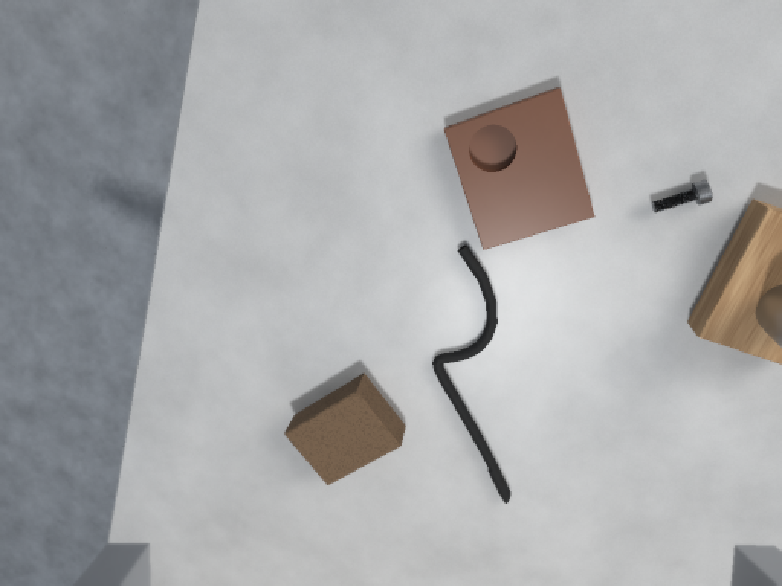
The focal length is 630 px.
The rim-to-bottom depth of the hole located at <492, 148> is 0.3 in.
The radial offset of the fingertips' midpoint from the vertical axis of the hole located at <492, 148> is 1.0 in.
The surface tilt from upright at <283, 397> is 90 deg.
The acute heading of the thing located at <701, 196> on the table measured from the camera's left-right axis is 21 deg.
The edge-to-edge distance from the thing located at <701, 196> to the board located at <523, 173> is 1.1 in.
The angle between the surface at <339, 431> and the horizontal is 0 deg.
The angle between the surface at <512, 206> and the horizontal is 0 deg.
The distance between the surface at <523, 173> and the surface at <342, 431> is 6.9 in.
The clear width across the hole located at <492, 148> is 0.9 in.
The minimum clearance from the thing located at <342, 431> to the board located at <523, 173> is 4.2 in.
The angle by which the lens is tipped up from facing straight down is 23 deg.
